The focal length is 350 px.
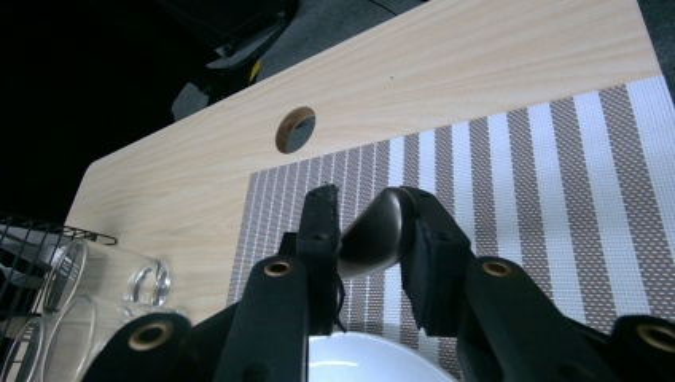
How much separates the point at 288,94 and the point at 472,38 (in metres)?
0.182

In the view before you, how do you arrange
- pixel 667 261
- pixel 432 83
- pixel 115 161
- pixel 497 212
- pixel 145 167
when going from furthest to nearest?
pixel 115 161 → pixel 145 167 → pixel 432 83 → pixel 497 212 → pixel 667 261

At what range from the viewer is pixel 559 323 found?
0.056 meters

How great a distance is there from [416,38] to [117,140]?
4.832ft

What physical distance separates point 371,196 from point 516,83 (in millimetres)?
117

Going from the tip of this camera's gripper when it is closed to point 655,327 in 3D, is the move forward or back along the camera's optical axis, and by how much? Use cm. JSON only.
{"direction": "back", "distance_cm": 5.5}

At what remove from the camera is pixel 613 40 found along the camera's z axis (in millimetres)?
190

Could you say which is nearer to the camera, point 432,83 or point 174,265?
point 432,83

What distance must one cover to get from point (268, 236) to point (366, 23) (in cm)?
124.5

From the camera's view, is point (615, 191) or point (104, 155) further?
point (104, 155)

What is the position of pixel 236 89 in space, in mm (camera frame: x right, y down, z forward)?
(-496, -497, 1706)

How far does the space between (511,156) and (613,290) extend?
8.2 centimetres

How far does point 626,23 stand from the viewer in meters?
0.190

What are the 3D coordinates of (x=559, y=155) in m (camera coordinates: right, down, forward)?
(0.120, -0.019, 0.185)

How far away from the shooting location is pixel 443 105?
24.0cm

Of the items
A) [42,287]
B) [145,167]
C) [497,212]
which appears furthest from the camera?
[145,167]

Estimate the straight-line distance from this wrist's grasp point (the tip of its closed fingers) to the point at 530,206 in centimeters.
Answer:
12.0

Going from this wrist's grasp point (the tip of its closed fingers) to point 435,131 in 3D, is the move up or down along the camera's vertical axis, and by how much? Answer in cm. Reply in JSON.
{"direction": "up", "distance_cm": 4.7}

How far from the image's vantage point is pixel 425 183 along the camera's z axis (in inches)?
8.91

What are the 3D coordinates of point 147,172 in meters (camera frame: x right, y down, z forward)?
(-0.270, -0.025, 0.491)

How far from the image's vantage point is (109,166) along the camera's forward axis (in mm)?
595

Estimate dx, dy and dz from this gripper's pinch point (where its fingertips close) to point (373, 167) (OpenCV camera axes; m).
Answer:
(0.018, -0.023, 0.144)

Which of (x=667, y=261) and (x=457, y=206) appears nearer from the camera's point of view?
(x=667, y=261)

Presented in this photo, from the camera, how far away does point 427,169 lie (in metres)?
0.230

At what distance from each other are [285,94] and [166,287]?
234mm

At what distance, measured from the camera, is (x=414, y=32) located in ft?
0.926

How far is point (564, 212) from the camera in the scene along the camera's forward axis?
0.175 m
